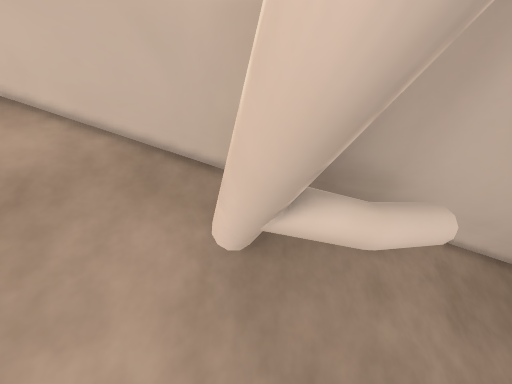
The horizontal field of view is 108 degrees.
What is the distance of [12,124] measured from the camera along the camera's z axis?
1.341 feet

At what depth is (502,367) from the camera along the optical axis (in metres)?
0.451

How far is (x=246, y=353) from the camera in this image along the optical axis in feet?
1.083

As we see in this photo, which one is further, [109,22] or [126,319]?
[126,319]

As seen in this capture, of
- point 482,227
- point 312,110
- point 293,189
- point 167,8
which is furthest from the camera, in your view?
point 482,227

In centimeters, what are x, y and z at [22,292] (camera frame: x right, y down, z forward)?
(-36.2, 15.6, 29.1)

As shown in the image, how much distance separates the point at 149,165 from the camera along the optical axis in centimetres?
45.1

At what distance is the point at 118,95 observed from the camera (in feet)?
1.213

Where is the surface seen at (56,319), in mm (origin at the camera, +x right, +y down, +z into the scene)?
(-305, 195, 287)

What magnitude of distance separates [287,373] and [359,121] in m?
0.428

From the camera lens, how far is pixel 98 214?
0.371 meters

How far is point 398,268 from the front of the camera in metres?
0.506

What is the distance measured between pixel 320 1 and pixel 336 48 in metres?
0.016

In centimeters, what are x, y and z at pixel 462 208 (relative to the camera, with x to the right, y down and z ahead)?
(50.2, 4.0, 45.5)

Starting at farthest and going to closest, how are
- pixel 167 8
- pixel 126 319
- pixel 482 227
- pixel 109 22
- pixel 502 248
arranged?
pixel 502 248 > pixel 482 227 > pixel 126 319 > pixel 109 22 > pixel 167 8

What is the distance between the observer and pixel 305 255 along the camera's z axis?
17.72 inches

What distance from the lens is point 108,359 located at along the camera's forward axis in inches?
11.09

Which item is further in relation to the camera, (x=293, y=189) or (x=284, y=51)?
(x=293, y=189)

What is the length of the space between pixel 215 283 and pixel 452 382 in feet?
1.813

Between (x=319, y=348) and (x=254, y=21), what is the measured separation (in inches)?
21.66

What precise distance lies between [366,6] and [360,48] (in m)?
0.011

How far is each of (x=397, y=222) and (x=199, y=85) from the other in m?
0.386

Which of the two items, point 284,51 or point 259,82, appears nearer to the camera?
point 284,51
